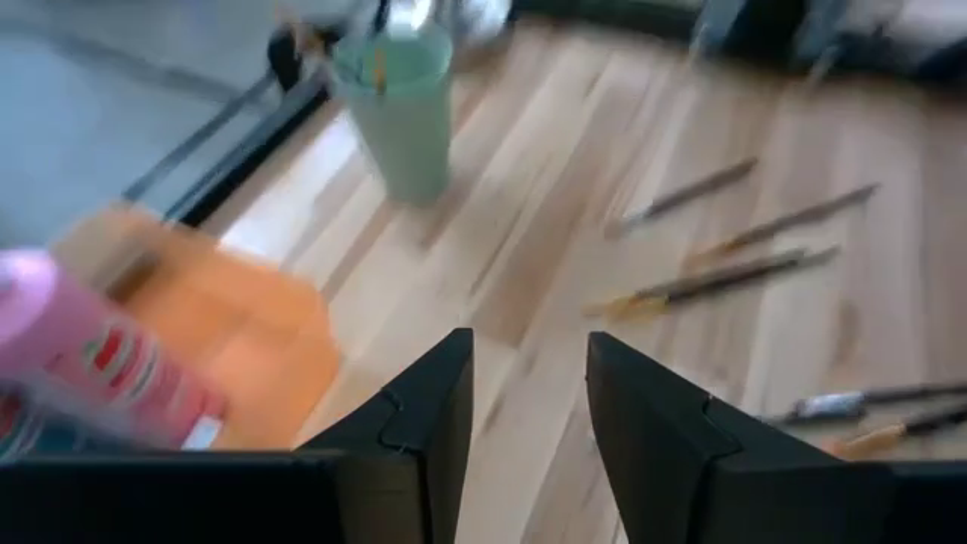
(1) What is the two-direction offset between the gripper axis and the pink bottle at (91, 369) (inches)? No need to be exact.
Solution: You'd move 7 inches left and 2 inches down.
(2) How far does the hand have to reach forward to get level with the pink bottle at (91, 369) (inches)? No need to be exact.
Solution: 3 inches from the fingertips.
